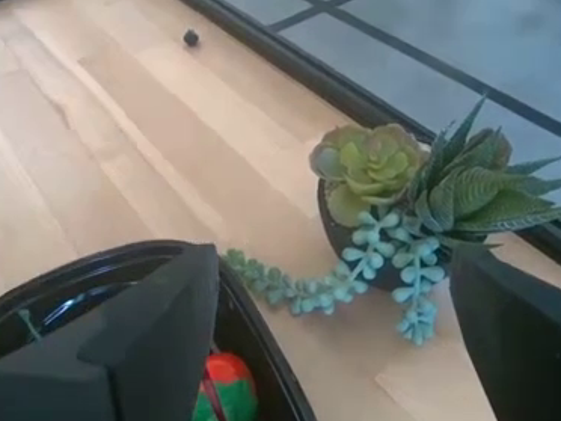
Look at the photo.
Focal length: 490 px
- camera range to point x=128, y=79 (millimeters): 469
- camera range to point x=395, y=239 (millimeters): 260
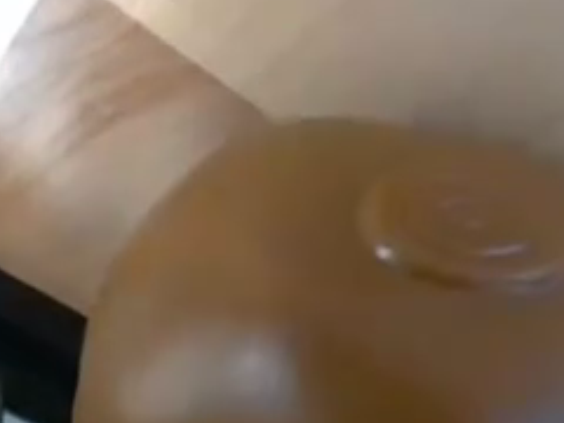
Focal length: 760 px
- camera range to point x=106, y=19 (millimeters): 69
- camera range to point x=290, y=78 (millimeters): 70
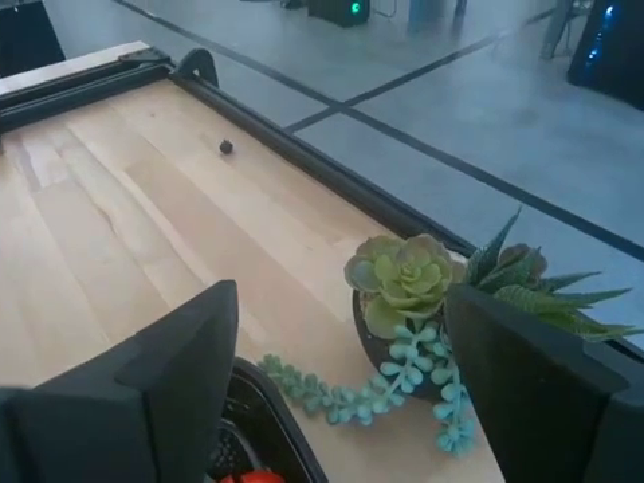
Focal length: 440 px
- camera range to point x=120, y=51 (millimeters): 694
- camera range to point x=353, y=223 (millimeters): 401
